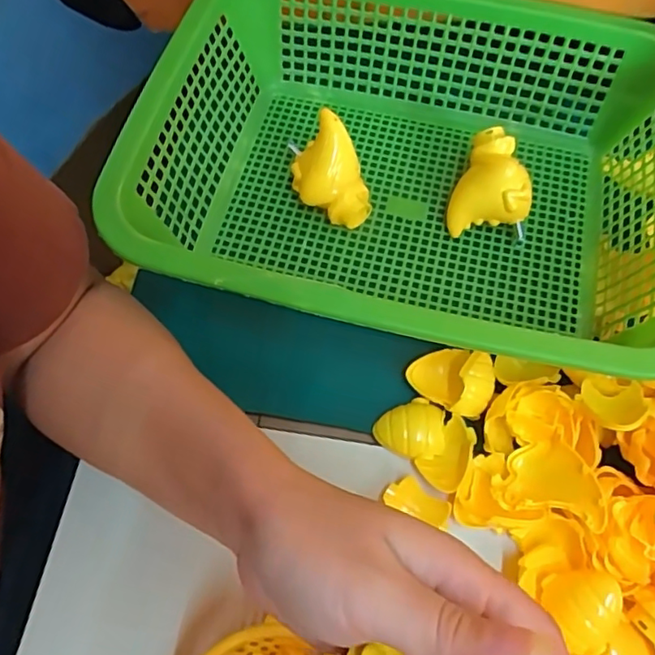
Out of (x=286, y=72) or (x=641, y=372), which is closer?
(x=641, y=372)

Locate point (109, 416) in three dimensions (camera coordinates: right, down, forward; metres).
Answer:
(-0.104, 0.042, 0.279)

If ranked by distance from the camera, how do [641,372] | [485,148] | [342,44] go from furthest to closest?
[342,44], [485,148], [641,372]

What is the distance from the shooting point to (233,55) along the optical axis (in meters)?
0.416

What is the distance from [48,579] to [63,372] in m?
0.142

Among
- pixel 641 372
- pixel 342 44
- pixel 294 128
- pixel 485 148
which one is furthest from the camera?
pixel 294 128

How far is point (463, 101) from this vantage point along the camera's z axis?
0.443 m

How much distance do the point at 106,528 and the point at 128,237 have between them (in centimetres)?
17.9

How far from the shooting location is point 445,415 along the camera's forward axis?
0.359 m

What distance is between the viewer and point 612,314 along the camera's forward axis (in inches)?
14.28

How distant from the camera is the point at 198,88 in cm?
39.0

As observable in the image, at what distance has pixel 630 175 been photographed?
0.392 metres

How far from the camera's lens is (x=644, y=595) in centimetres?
30.0

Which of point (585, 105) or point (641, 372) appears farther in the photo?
point (585, 105)

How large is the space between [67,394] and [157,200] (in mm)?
133

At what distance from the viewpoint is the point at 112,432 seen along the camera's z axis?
0.280m

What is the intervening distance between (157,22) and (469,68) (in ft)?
0.928

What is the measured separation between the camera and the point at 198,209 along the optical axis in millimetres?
408

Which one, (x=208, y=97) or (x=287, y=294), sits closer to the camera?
(x=287, y=294)

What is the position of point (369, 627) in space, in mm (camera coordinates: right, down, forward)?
(13, 94, 183)

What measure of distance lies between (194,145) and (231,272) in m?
0.143

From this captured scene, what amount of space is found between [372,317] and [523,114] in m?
0.252

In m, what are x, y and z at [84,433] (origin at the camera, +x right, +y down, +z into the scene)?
(-0.125, 0.054, 0.299)
